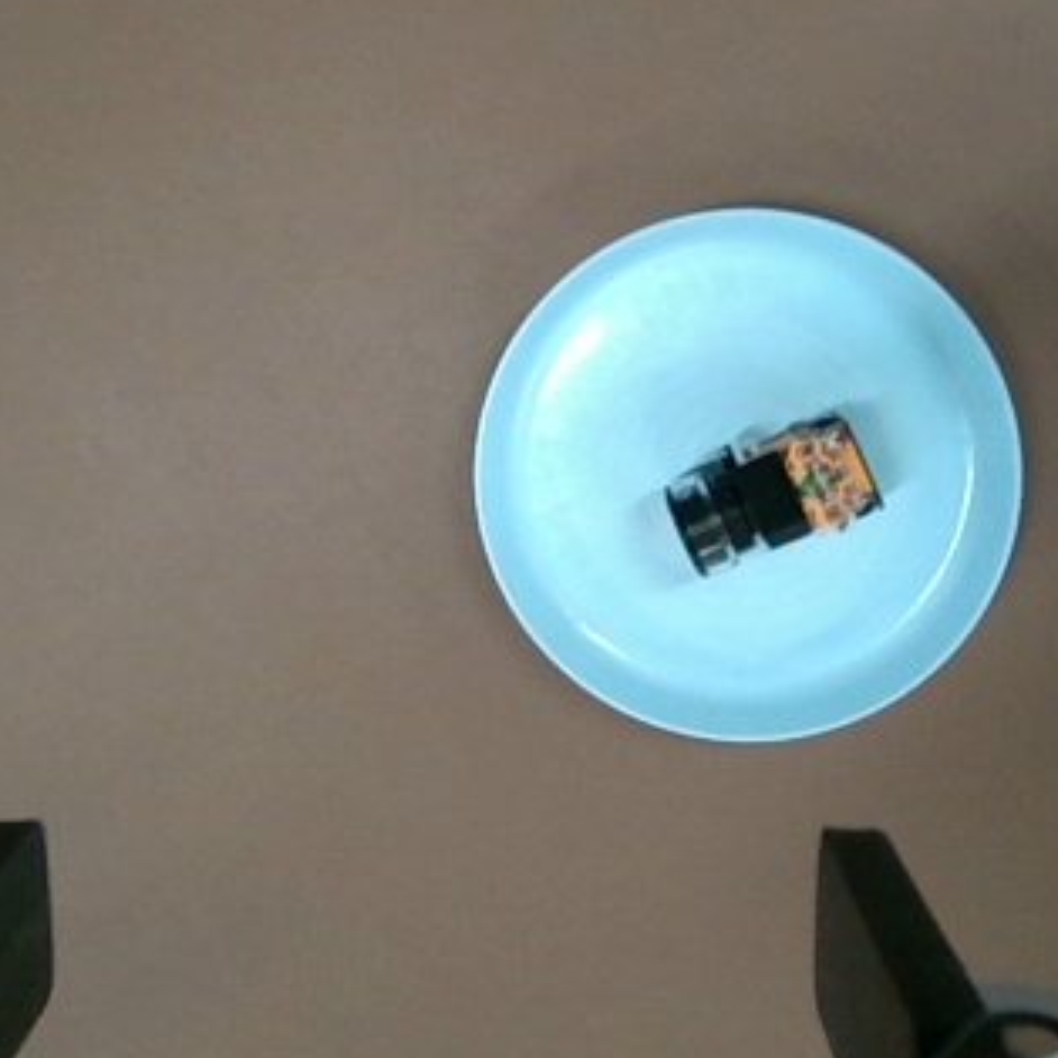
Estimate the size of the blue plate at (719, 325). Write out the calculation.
Actual size ≈ 18.5 cm
Edges: (476, 475), (1019, 475)
Size in pixels = 1019 - 476 = 543 px
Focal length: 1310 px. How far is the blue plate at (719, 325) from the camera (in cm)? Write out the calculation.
Distance from the camera = focal length × actual size / size in pixels = 1310 × 18.5 / 543 = 44.6 cm
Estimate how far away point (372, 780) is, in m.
0.50
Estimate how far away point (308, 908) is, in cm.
51.2
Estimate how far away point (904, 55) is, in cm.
44.1
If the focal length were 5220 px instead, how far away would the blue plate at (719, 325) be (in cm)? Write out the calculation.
Distance from the camera = focal length × actual size / size in pixels = 5220 × 18.5 / 543 = 177.8 cm
